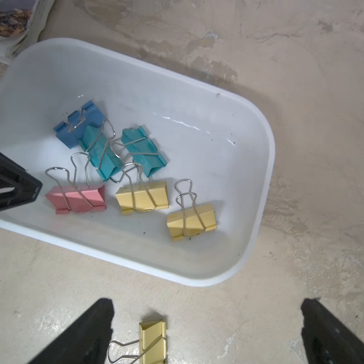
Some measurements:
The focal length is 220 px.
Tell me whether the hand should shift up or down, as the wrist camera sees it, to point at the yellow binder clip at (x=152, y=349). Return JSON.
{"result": "down"}

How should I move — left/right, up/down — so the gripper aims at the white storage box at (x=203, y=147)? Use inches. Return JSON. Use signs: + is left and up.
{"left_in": 0.3, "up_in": 0.6}

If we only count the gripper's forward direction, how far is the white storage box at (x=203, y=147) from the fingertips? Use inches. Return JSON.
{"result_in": 7.6}

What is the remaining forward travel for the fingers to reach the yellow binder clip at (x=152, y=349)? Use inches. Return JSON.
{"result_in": 2.5}

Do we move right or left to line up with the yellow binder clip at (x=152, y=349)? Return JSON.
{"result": "left"}

